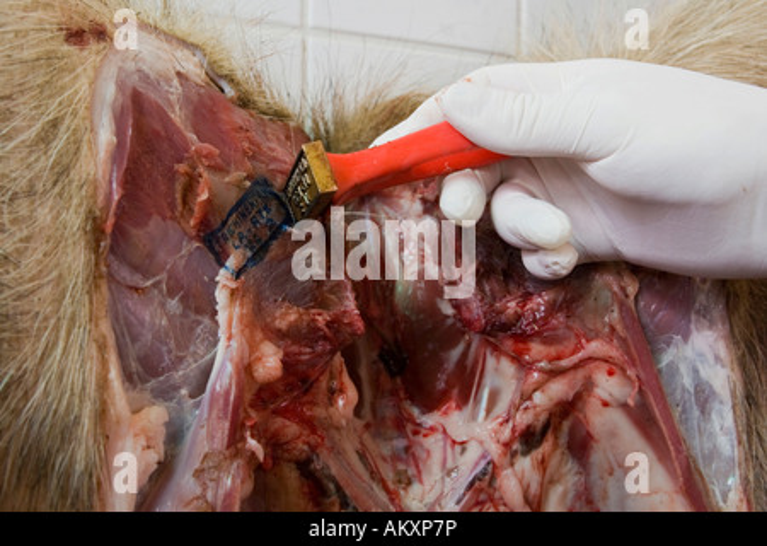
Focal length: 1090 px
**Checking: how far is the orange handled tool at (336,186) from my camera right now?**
44.5 cm

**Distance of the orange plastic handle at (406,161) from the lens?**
47.4 cm

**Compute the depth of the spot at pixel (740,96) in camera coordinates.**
51.7 cm

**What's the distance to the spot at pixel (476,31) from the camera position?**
66.5 cm

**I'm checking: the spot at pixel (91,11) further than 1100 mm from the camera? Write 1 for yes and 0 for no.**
0

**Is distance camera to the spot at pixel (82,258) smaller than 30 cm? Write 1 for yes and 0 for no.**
0

